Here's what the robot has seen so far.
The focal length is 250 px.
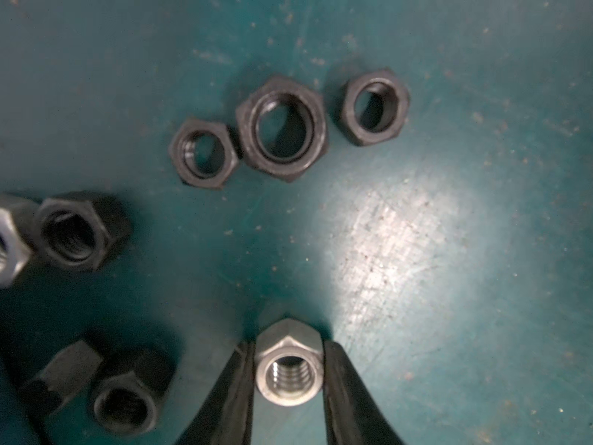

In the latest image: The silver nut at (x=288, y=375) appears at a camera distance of 0.092m.
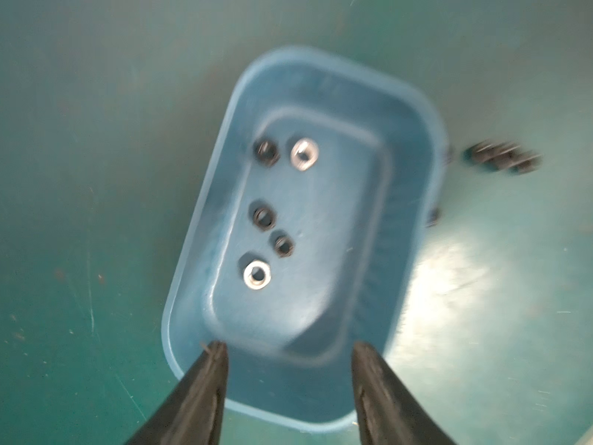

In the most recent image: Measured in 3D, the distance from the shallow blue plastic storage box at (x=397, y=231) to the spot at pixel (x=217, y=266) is 0.163m.
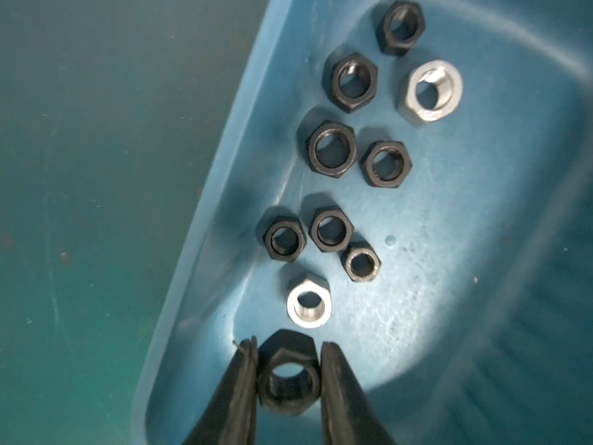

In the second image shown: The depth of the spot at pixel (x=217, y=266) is 0.235m.
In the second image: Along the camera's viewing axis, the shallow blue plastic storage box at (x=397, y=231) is 0.210m out.
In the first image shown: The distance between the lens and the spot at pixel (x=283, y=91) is 0.061m.
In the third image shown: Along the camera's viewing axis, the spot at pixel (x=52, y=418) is 0.169m out.
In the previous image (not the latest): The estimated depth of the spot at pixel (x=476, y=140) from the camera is 0.259m.
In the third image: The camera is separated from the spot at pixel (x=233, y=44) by 0.120m.
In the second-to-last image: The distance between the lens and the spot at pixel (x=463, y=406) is 0.258m.
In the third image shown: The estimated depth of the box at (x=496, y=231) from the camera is 0.132m.
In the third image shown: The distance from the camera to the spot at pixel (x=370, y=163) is 0.120m.
